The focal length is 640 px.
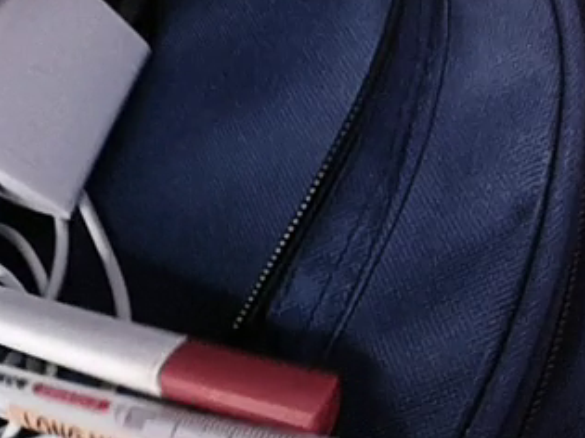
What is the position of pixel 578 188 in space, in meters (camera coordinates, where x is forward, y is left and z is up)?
(0.107, -0.051, 0.006)

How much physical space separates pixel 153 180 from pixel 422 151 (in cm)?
6.3

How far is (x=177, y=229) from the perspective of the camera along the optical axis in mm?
137

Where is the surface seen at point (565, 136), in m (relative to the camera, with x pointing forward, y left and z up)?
(0.107, -0.049, 0.015)

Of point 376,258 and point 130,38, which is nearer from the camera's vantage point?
point 376,258

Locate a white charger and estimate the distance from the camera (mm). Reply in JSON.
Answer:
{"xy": [28, 86], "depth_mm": 128}

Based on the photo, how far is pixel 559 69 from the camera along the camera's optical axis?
11.1 centimetres

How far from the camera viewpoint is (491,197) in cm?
11.1

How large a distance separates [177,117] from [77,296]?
5.0cm

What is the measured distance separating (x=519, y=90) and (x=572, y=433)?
65mm

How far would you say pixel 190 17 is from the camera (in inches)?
5.92

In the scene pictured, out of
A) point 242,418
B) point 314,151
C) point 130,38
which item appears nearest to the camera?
point 242,418

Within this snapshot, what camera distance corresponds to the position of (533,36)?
11.5 cm

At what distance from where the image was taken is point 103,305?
0.473 ft

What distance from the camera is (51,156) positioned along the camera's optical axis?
0.455 ft

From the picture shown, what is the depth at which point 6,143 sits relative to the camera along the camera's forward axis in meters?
0.127

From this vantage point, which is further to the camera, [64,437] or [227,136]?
[227,136]
